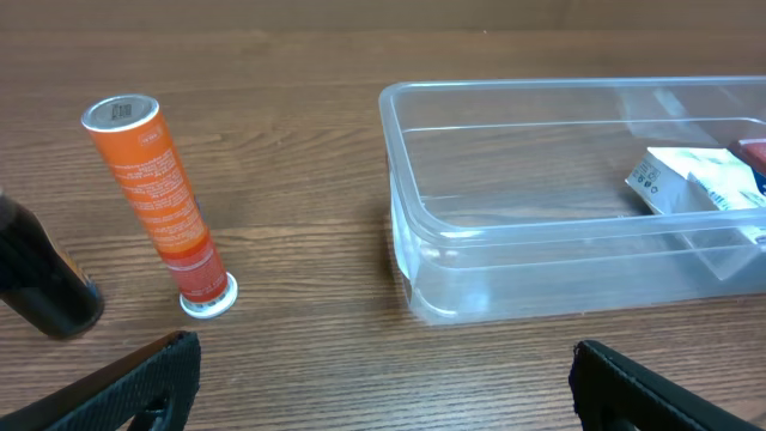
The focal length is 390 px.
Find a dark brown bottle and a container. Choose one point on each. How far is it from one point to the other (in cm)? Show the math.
Dark brown bottle: at (49, 291), depth ≈ 20.1 cm
Container: at (530, 238), depth ≈ 18.0 cm
Difference in the image plane ≈ 24.5 cm
Depth difference = 20.1 − 18.0 = 2.1 cm
Straight-line distance = √(difference in the image plane² + depth difference²) = √(24.5² + 2.1²) = 24.6 cm
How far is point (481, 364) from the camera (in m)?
0.227
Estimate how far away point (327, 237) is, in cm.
28.8
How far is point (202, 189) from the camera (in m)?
0.315
